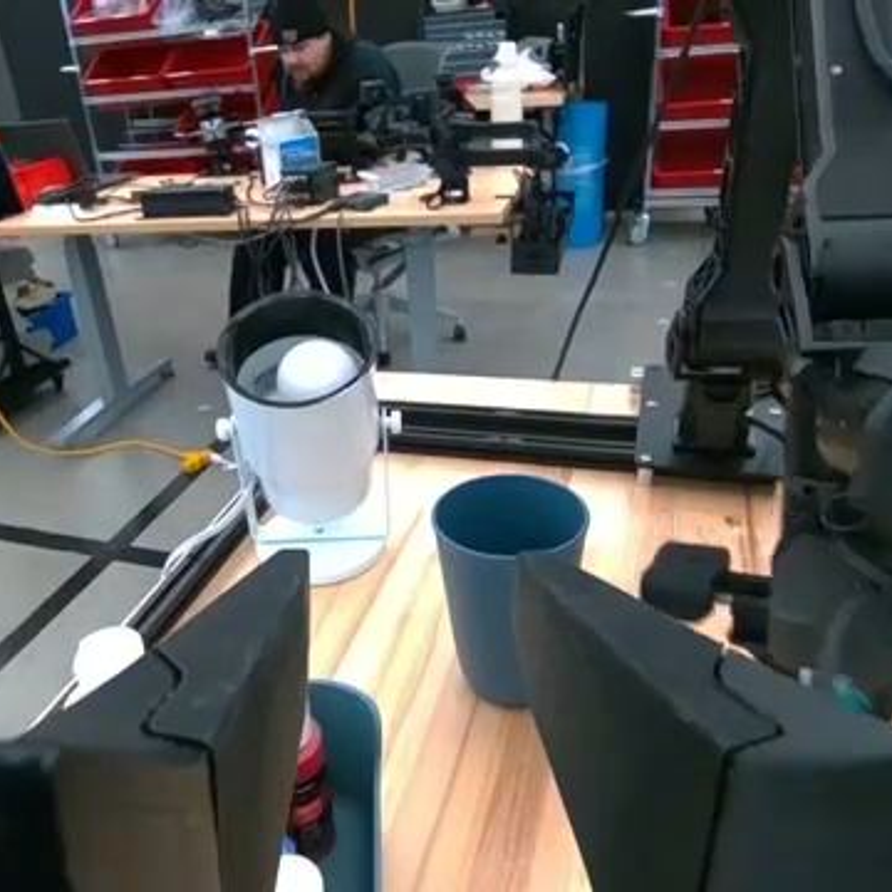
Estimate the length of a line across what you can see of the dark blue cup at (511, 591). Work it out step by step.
True size ≈ 13.4 cm
Opposite edges: (511, 476), (511, 704)
Size in the image = 704 − 476 = 228 px
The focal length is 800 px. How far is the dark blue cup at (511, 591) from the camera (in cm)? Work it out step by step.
Distance = focal length × true size / size in the image = 800 × 13.4 / 228 = 47.0 cm
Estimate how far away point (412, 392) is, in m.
0.868
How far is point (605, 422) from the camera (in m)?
0.742
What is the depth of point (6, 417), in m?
2.981
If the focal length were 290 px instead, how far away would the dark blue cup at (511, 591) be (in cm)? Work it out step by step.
Distance = focal length × true size / size in the image = 290 × 13.4 / 228 = 17.0 cm
